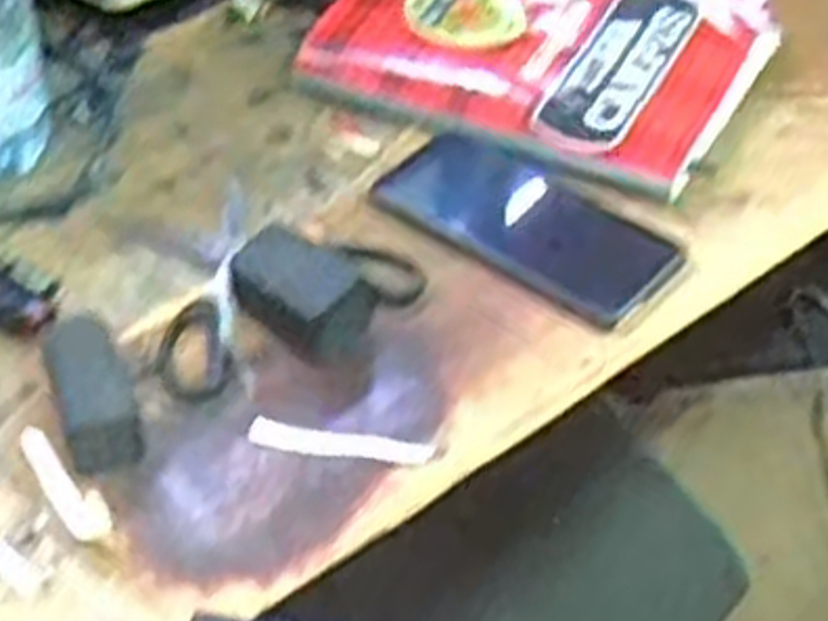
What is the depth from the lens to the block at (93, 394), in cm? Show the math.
Edge pixels: (73, 315), (113, 468)
Physical span across the view ≈ 7.7 cm
Span in the image = √((113 − 73)² + (468 − 315)²) = 158 px
Focal length ≈ 1420 px
Depth = focal length × physical span / span in the image = 1420 × 7.7 / 158 = 69.2 cm
